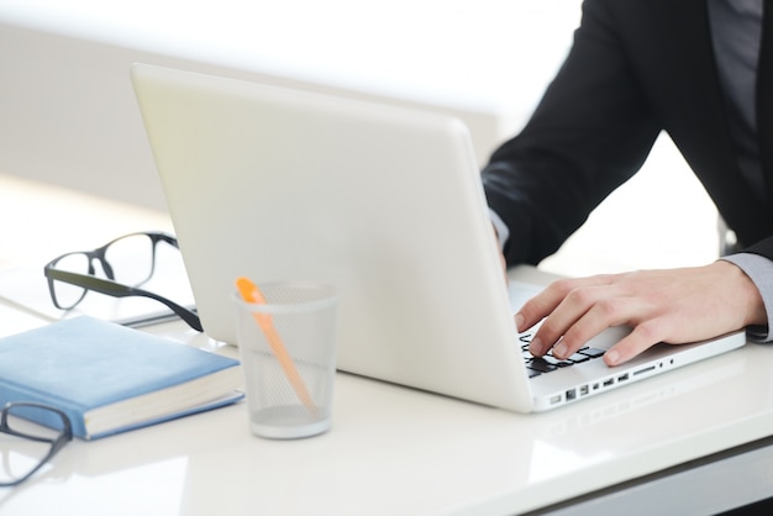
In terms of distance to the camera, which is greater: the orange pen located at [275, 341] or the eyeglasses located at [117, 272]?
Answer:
eyeglasses
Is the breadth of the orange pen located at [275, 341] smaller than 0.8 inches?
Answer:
yes
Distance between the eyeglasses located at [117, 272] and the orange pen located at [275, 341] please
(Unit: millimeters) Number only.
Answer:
467
